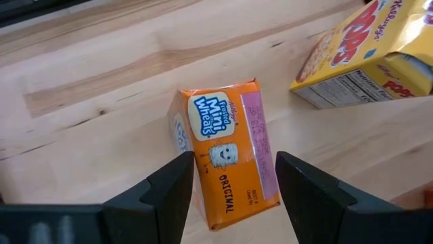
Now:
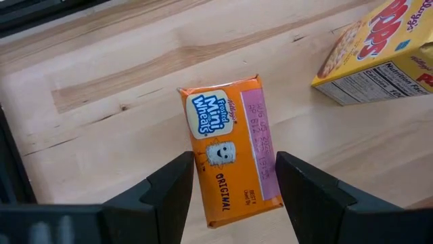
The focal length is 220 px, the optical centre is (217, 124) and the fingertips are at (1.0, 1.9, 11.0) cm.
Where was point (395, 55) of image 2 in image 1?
[364, 63]
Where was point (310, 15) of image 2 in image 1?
[288, 21]
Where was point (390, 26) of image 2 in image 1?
[360, 34]
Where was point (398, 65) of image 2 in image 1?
[367, 72]
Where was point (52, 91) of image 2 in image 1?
[24, 95]
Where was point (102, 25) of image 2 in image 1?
[78, 27]
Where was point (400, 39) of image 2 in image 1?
[368, 48]
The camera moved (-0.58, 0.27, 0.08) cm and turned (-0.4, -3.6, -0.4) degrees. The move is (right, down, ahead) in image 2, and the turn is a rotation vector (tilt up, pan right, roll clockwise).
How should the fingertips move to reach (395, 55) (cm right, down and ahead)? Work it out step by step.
In image 1: (364, 63)
Lens distortion: small
Without the rotation = (364, 63) rotated by (0.4, 3.6, 0.4) degrees = (386, 60)
Disparity in x = 386 - 395 = -9 px, too small to triangulate
Depth by eye ~ 13.4 cm
Right of the camera ~ 11.0 cm
Down from the camera ~ -4.2 cm
From the fingertips = (right, down, depth) - fingertips = (11.0, -4.2, 13.4) - (1.0, 1.9, 11.0) = (10.0, -6.1, 2.4) cm
Between the fingers? no
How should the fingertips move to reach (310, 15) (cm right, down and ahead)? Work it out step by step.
In image 1: (288, 21)
Lens distortion: small
Without the rotation = (288, 21) rotated by (0.4, 3.6, 0.4) degrees = (305, 17)
Disparity in x = 305 - 310 = -5 px, too small to triangulate
Depth by eye ~ 23.8 cm
Right of the camera = (x - centre x) * depth / focal length = (310 - 217) * 23.8 / 220 = 10.1 cm
Down from the camera = (y - centre y) * depth / focal length = (15 - 124) * 23.8 / 220 = -11.8 cm
From the fingertips = (right, down, depth) - fingertips = (10.1, -11.8, 23.8) - (1.0, 1.9, 11.0) = (9.1, -13.7, 12.8) cm
Between the fingers? no
